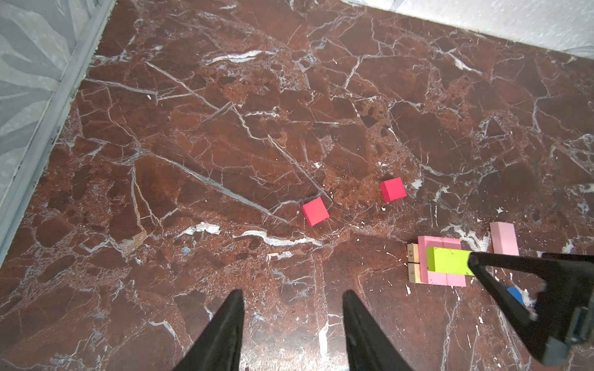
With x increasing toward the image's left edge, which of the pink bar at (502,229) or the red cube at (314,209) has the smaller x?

the pink bar

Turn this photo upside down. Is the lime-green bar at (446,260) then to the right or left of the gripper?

left

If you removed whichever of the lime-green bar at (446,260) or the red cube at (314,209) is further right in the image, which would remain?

the red cube

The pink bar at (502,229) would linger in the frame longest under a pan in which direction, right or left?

right

